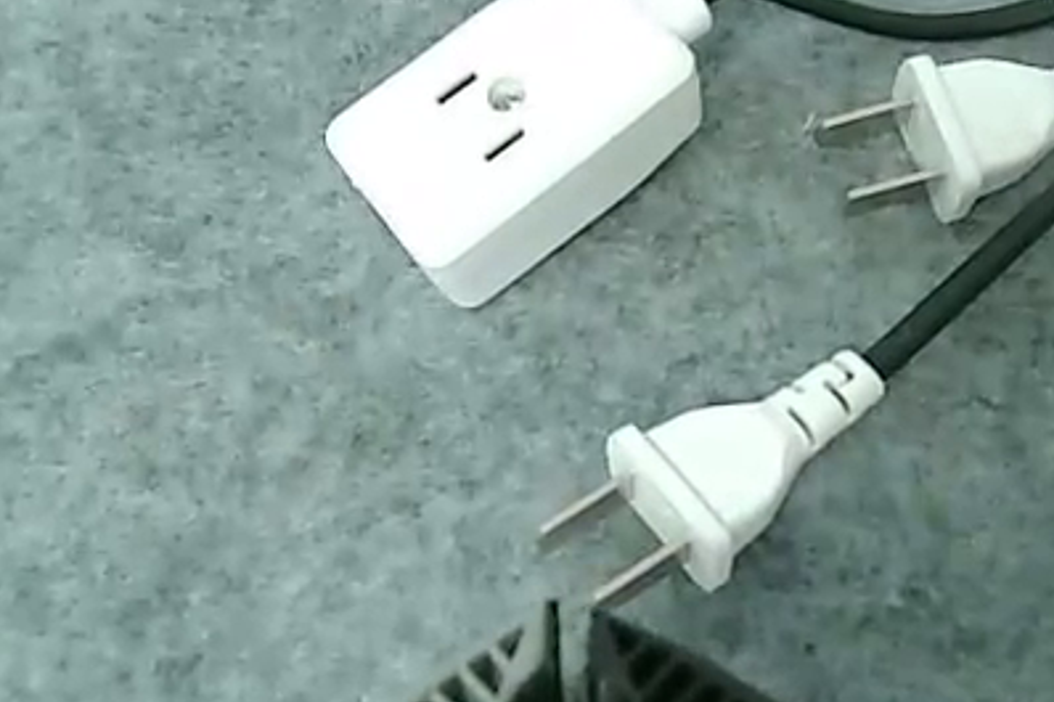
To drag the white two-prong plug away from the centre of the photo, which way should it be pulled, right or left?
right
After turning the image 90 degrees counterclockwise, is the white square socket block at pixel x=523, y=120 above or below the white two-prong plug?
below
